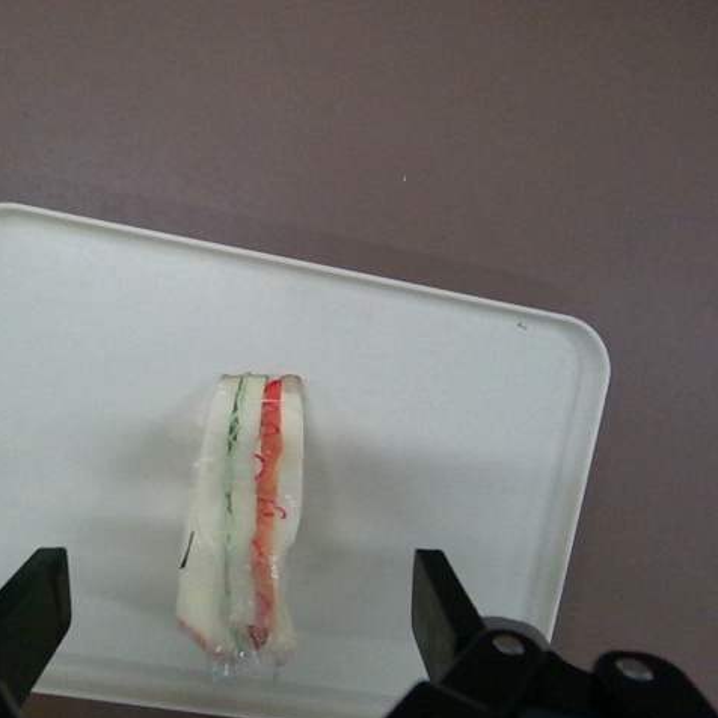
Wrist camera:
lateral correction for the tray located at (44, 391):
Left.
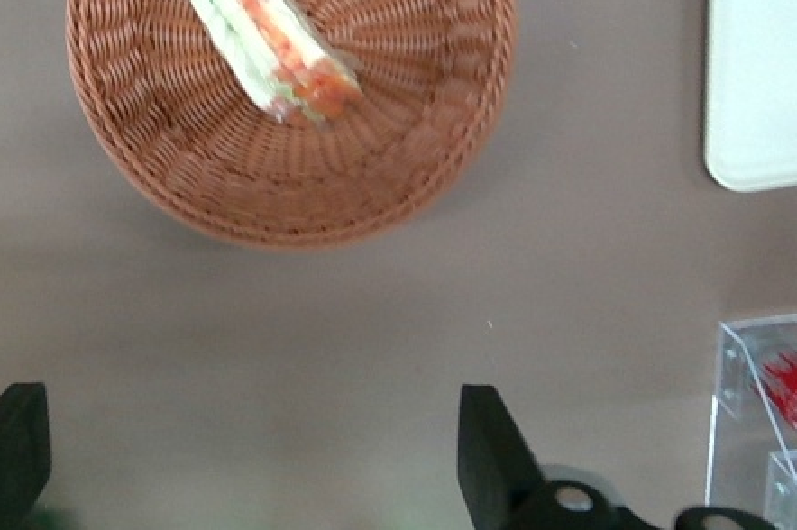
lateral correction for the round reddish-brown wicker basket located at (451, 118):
Right.
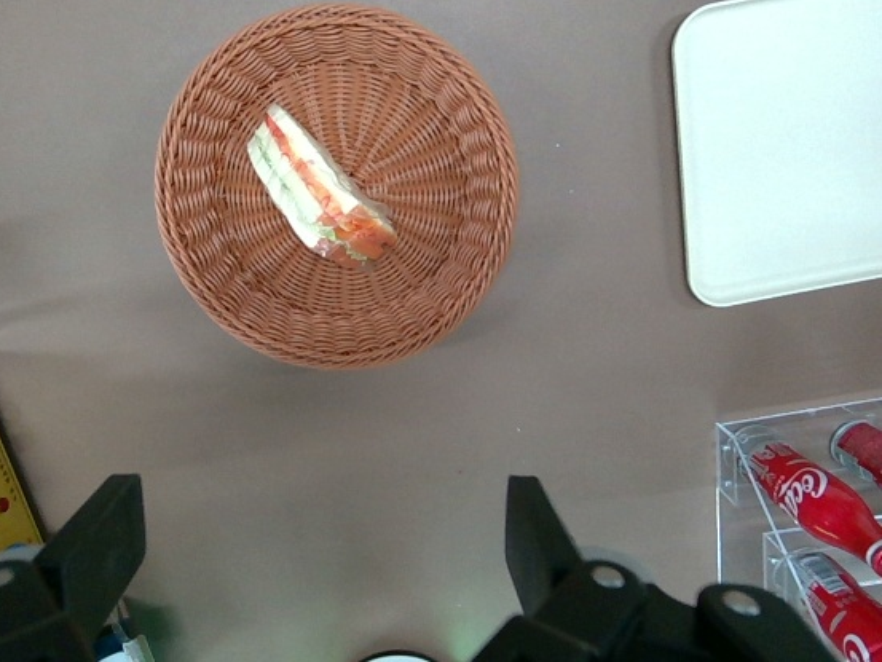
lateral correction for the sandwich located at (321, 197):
Left.
